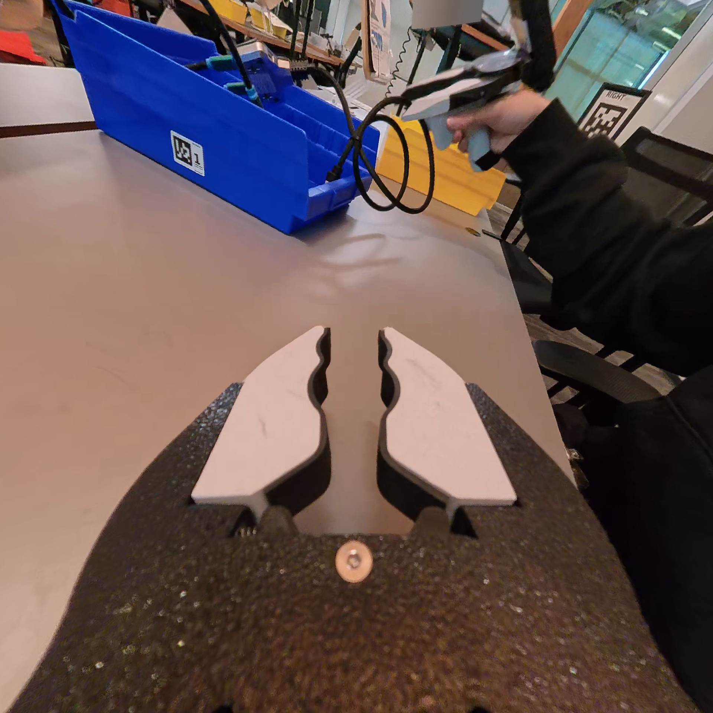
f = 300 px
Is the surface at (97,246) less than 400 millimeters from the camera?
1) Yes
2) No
1) Yes
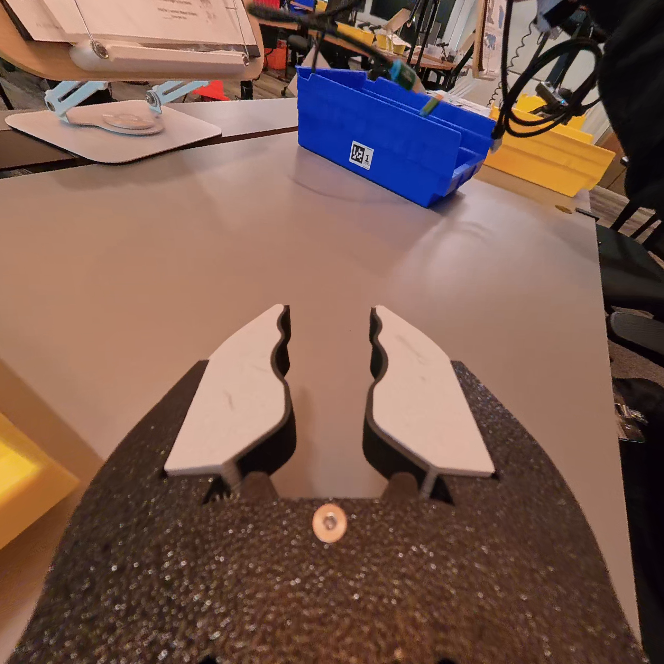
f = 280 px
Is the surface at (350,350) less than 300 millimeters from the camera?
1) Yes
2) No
1) Yes
